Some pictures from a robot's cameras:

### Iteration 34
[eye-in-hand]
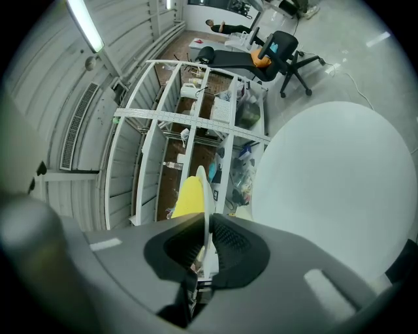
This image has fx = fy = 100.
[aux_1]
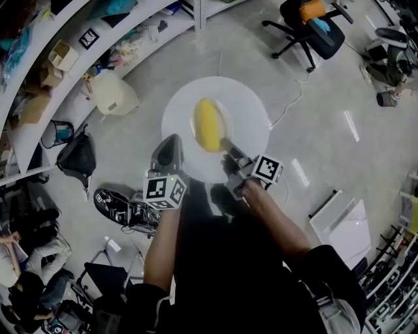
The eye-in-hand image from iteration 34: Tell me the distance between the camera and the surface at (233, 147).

1.60 m

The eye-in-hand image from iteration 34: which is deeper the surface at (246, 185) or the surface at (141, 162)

the surface at (141, 162)


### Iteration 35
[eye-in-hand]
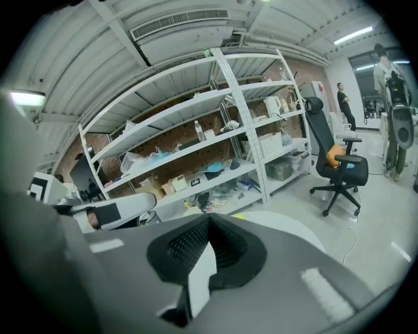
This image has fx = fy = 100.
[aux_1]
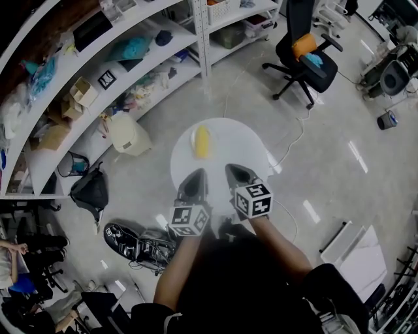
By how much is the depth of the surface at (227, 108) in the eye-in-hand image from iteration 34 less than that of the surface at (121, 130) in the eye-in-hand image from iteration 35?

0.23 m

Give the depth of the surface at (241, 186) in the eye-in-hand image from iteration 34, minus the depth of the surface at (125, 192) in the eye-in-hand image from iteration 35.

-0.29 m

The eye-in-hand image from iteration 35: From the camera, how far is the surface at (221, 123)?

1.50 m

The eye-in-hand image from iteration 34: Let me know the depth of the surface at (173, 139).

1.54 m

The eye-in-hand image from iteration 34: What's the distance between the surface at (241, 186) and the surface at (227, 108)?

0.99 m

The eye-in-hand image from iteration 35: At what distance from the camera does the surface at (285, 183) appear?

1.12 m

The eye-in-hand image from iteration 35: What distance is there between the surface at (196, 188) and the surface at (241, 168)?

0.54 m

